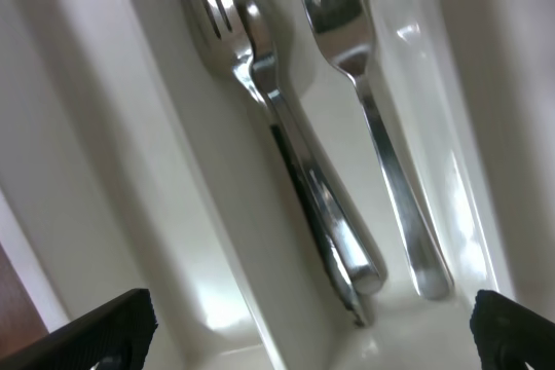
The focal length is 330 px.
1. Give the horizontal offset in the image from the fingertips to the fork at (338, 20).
Best guess: 0.013 meters right.
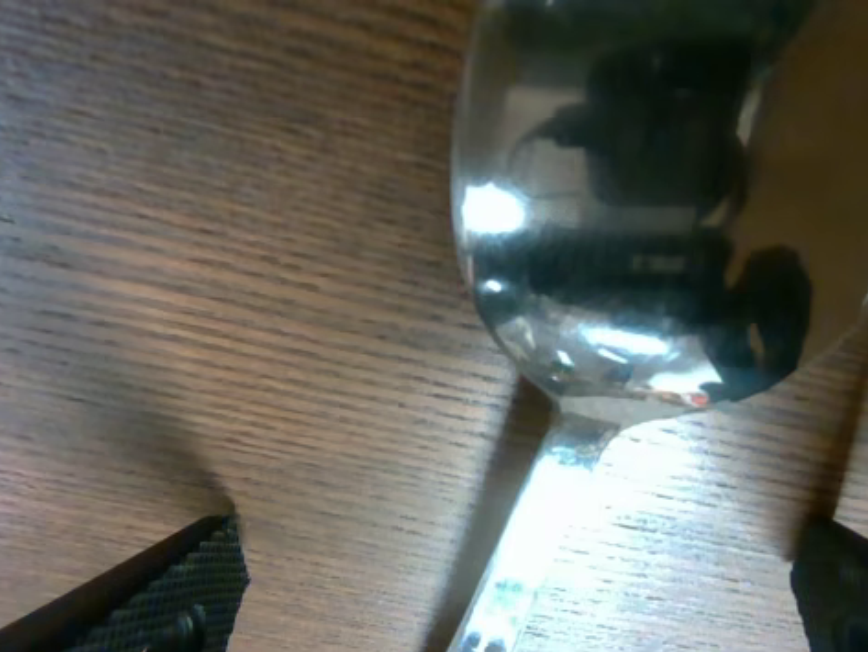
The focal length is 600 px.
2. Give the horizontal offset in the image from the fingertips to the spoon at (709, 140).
Best guess: 0.018 meters right.
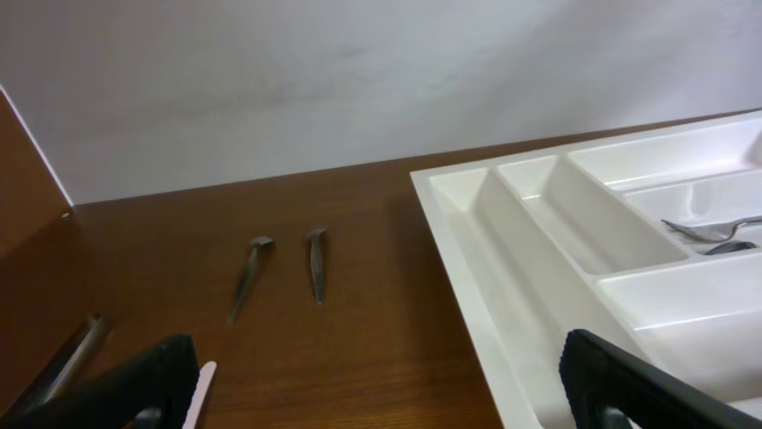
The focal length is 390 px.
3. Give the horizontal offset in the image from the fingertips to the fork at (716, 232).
Best guess: 0.312 meters right.
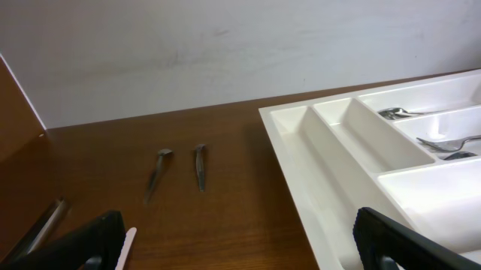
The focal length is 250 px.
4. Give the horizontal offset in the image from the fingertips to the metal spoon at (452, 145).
Best guess: 0.312 meters right.
